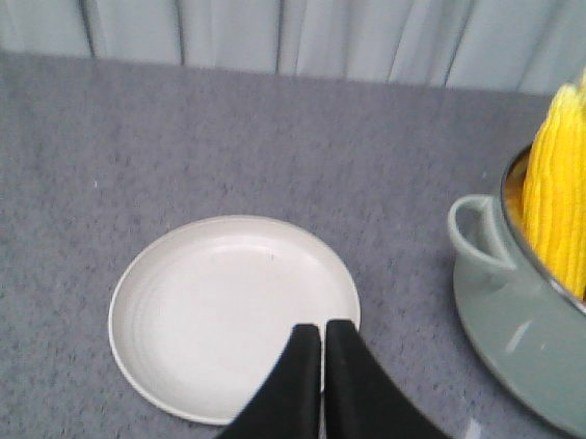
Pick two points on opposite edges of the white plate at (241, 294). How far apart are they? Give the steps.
Real size ≈ 19.6 cm
Edge pixels: (127, 379), (317, 238)
Size in pixels = √((317 − 127)² + (379 − 238)²) = 237 px
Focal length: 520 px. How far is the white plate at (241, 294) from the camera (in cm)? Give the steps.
Distance = focal length × real size / size in pixels = 520 × 19.6 / 237 = 43.0 cm
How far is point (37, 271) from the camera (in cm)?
45.3
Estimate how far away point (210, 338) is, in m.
0.415
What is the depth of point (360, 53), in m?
0.721
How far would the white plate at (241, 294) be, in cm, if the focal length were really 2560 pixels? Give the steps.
Distance = focal length × real size / size in pixels = 2560 × 19.6 / 237 = 211.7 cm
